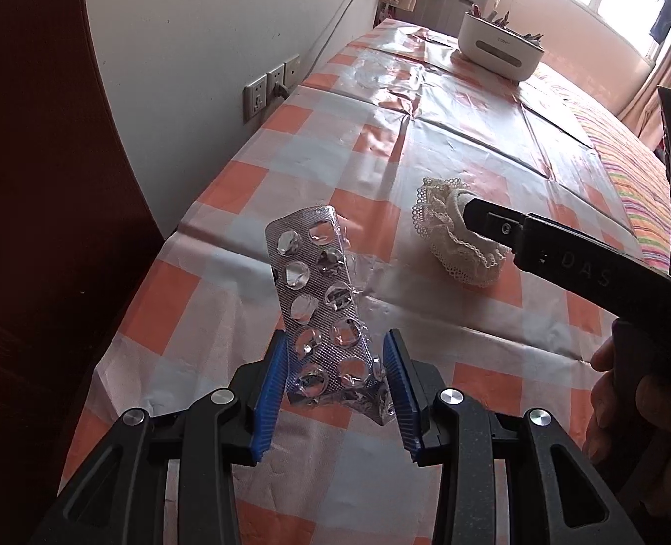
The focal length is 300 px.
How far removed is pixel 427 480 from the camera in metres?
0.136

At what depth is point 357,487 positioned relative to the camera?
0.131 meters

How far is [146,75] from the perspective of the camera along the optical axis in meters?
0.276

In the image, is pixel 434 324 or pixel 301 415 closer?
pixel 301 415

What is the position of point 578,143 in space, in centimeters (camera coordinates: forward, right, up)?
(42.8, 49.5, 26.0)

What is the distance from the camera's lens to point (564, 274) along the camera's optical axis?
3.46 inches

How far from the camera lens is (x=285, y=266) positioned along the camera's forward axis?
0.140m

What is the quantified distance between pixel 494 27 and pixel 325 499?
0.802m

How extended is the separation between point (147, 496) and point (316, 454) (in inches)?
4.20

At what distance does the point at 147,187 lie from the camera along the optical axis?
38.8cm

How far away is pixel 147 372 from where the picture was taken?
14.4cm

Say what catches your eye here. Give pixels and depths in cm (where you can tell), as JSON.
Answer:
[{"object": "empty silver pill blister pack", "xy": [321, 298], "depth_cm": 13.1}, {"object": "checked tablecloth", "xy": [432, 150], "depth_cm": 29.0}, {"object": "wall", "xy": [215, 31], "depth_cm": 34.5}, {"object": "striped bed cover", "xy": [640, 199]}, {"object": "dark wooden panel", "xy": [13, 238]}]

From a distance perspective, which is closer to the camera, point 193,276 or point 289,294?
point 289,294

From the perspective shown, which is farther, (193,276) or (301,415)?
(193,276)

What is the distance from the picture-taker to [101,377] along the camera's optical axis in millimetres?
133

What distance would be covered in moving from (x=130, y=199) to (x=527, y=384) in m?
0.292

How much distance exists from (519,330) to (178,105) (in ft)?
1.678

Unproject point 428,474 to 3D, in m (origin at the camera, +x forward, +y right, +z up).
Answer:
(0.138, 0.052, -0.113)
